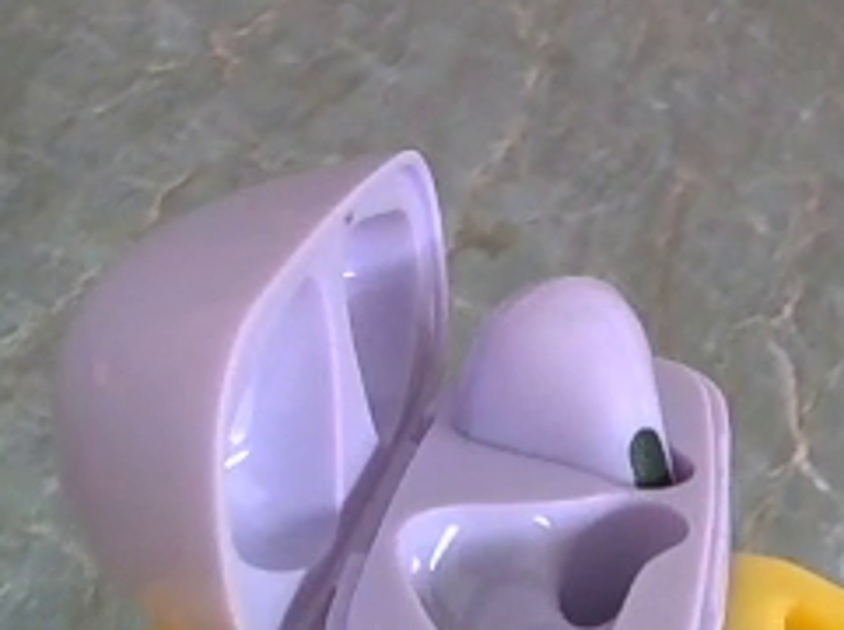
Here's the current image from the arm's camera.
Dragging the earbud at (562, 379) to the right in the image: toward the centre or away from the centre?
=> away from the centre
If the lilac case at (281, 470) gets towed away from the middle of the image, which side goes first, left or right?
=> left
